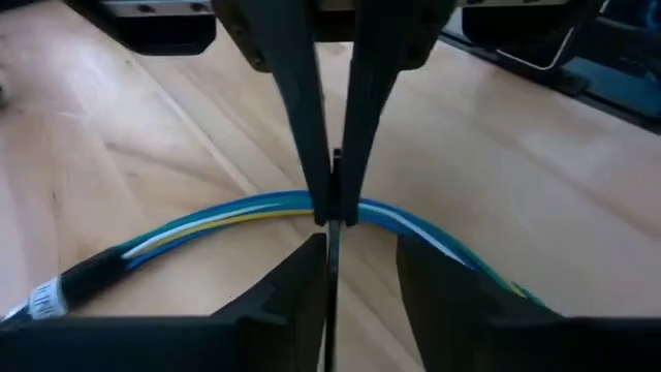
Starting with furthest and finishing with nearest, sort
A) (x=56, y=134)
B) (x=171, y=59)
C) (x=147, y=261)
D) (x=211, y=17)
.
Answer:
1. (x=171, y=59)
2. (x=56, y=134)
3. (x=147, y=261)
4. (x=211, y=17)

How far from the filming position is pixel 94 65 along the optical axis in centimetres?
27.6

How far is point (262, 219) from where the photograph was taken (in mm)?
170

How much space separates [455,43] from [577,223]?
0.175 meters

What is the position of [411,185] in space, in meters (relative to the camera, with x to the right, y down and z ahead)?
(0.042, -0.002, 0.181)

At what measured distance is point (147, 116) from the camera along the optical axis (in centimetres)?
22.9

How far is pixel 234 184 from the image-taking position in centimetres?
18.6

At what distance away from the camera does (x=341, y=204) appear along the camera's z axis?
0.117m

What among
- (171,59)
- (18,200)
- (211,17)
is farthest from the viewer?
(171,59)

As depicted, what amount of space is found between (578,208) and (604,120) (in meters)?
0.081

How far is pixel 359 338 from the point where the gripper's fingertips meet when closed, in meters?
0.046

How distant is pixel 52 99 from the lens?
0.246m

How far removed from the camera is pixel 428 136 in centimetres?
20.4

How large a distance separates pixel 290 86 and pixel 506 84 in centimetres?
19.1

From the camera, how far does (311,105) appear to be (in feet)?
0.361

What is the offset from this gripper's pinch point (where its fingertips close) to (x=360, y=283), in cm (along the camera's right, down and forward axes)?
(0.2, 2.2, 3.7)

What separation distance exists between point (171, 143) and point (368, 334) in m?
0.164

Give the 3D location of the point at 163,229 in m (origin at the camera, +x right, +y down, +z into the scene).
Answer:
(-0.080, 0.019, 0.158)

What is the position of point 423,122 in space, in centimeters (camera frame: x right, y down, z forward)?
(5.8, -4.3, 21.3)

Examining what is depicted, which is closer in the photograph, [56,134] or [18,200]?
[18,200]

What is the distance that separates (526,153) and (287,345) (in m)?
0.190

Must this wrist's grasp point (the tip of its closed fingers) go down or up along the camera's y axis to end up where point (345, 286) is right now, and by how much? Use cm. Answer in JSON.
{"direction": "down", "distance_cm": 2.3}

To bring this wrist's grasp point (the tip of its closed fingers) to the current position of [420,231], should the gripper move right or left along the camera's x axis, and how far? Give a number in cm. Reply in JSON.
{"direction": "right", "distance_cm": 2.7}

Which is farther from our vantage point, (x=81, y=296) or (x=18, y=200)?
(x=18, y=200)

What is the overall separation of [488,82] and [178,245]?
226 mm

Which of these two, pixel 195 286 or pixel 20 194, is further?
pixel 20 194

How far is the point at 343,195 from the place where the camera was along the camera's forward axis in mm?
116
